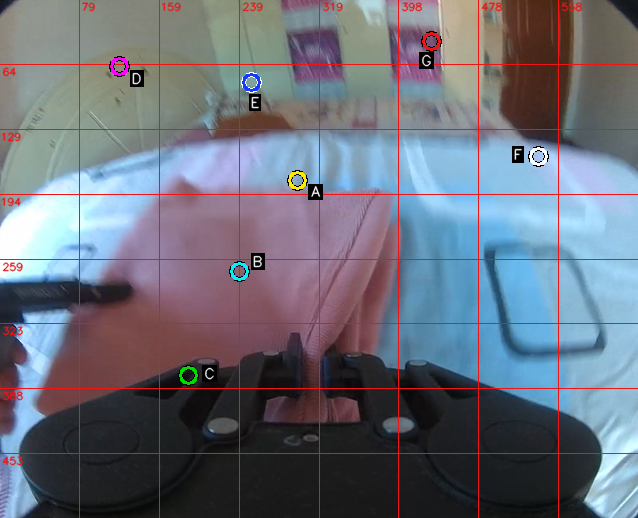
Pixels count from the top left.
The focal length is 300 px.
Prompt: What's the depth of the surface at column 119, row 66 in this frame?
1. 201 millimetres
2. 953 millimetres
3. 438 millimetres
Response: 2

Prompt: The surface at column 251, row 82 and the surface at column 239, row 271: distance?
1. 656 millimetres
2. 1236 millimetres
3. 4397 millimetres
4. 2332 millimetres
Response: 4

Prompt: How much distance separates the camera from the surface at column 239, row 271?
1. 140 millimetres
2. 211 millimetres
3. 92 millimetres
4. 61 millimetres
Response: 2

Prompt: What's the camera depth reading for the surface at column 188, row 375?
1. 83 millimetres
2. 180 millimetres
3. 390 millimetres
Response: 1

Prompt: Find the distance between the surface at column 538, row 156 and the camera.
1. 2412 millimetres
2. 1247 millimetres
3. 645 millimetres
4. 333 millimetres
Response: 4

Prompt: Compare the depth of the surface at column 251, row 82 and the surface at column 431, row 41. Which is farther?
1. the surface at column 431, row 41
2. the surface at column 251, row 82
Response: 2

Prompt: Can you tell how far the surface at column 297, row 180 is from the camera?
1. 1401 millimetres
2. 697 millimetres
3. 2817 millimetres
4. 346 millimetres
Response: 4

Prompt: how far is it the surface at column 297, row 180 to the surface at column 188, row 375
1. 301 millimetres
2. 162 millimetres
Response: 1

